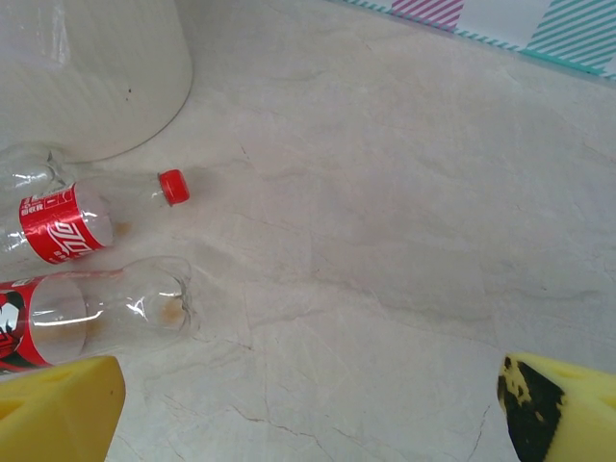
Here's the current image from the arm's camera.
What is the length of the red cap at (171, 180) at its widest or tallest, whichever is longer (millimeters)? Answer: 29 mm
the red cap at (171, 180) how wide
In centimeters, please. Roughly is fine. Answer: 2 cm
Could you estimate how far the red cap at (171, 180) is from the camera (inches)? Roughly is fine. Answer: 13 in
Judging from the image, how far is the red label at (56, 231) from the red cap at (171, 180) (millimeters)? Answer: 99 mm
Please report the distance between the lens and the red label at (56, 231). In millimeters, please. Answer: 301 mm
